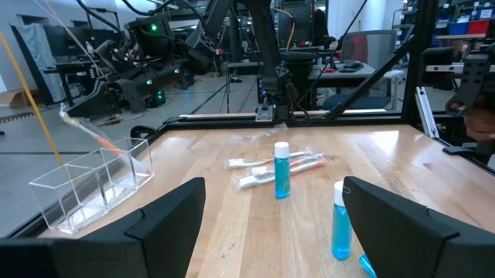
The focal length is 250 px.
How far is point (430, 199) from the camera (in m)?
0.38
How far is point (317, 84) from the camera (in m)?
1.30
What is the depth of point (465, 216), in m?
0.34
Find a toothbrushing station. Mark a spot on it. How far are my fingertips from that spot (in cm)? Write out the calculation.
Where the fingertips would meet: pixel (272, 185), depth ≈ 11.0 cm
Toothbrushing station: pixel (89, 185), depth ≈ 46.8 cm
Ahead = object depth − fingertip depth = 46.8 − 11.0 = 35.8 cm
Right of the fingertips ≈ -31.2 cm
Down from the fingertips ≈ 6.4 cm
Distance = √(ahead² + right² + down²) = √(35.8² + (-31.2)² + 6.4²) = 47.9 cm
